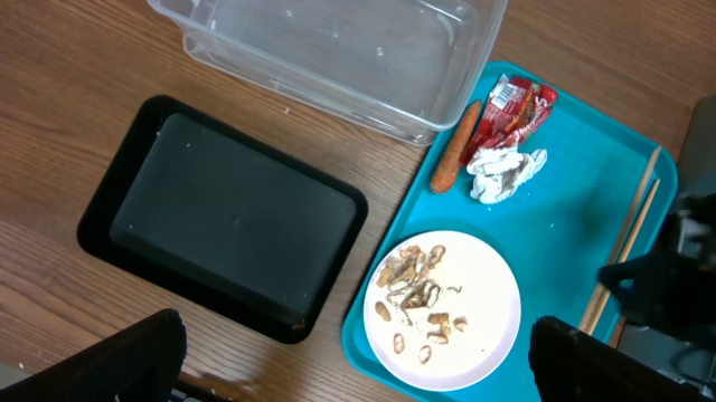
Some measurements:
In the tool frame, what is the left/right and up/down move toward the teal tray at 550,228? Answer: 0.241m to the right, then 0.158m down.
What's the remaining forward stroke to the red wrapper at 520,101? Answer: 0.379m.
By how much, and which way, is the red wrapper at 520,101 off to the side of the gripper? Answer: 0.196m to the right.
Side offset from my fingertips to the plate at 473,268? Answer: 0.137m to the right.
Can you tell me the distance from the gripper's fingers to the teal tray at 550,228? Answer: 0.433m.
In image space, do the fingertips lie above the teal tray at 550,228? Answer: No.
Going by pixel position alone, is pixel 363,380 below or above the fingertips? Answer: Below.
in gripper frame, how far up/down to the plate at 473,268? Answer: 0.191m down.
